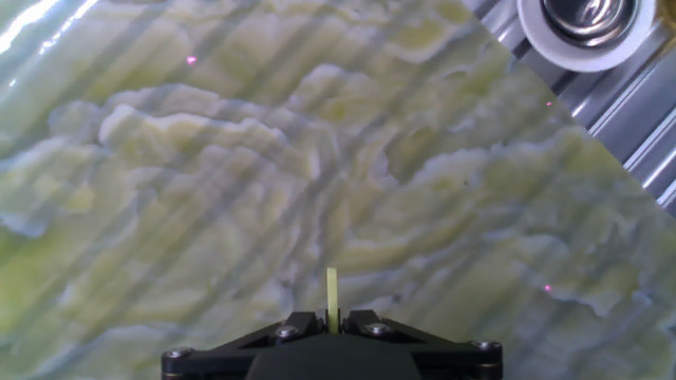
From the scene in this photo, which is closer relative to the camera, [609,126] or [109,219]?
[109,219]

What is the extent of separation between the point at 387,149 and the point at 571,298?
17.8 cm

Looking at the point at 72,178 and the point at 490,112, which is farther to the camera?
the point at 490,112

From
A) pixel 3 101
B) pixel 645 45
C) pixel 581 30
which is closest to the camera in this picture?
pixel 3 101

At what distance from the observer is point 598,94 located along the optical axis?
0.353 m

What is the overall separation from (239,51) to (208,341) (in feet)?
0.653

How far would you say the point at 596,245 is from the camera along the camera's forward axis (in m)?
0.356

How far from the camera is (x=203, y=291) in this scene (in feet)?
1.073

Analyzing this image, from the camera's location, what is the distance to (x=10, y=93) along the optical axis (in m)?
0.308

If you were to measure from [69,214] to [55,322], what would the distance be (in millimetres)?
72

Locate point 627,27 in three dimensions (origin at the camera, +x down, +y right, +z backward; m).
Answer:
(-0.110, 0.200, -0.334)

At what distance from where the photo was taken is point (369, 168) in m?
0.336

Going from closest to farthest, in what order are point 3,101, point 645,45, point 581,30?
point 3,101
point 581,30
point 645,45

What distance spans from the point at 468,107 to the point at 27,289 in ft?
1.059

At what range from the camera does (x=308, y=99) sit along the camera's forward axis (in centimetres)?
32.9

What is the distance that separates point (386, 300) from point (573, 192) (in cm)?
15.9

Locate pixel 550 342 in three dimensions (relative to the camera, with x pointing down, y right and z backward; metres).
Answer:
(0.117, 0.155, -0.356)

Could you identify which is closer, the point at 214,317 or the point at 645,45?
the point at 214,317

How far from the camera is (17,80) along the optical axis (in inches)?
12.14

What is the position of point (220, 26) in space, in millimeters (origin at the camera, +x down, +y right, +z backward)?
(-106, -81, -321)

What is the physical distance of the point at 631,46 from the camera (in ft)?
1.095

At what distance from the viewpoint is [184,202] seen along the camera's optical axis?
1.060 feet

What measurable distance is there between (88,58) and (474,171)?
0.272 meters
